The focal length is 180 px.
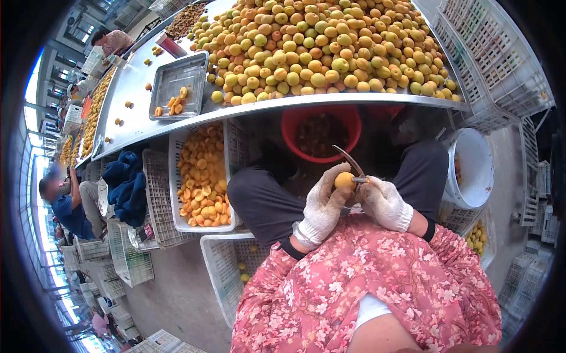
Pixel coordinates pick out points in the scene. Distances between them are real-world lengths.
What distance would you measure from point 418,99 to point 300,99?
34.3 centimetres

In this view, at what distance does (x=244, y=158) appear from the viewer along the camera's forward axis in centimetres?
82.6

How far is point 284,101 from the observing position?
44.3 centimetres

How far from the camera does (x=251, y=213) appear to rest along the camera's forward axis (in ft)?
1.51

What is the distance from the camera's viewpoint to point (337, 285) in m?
0.21

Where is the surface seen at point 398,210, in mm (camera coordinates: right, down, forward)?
(176, 56, 253)

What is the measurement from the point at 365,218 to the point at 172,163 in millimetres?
840

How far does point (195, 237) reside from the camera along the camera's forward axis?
0.88 m

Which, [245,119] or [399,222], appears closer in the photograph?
[399,222]

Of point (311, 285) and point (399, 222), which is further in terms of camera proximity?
point (399, 222)

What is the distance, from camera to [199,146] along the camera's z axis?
77.0 cm

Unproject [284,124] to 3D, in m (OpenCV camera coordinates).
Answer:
(-0.022, -0.193, 0.660)

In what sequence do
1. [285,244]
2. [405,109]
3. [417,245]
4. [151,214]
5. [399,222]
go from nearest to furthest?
[417,245] < [399,222] < [285,244] < [151,214] < [405,109]

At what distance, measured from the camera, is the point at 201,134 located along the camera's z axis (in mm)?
804

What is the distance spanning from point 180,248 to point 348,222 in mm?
1077

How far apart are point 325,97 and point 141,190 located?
0.86 metres

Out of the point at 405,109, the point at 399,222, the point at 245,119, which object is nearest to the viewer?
the point at 399,222

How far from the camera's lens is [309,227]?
311 mm

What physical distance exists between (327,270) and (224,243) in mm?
707

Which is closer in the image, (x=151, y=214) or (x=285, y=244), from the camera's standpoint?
(x=285, y=244)

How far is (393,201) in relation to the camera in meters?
0.26

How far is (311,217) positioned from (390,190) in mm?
143

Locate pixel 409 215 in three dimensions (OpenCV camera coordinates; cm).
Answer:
(20.5, 6.9, 25.7)
